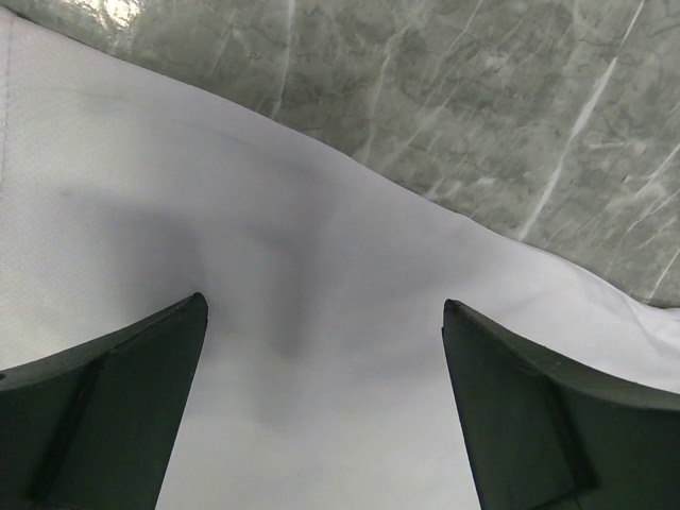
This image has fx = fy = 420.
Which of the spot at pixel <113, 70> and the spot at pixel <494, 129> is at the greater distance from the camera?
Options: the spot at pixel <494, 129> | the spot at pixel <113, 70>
the spot at pixel <494, 129>
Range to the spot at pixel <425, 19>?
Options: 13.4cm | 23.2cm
13.4cm
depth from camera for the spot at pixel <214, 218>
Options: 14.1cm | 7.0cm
14.1cm
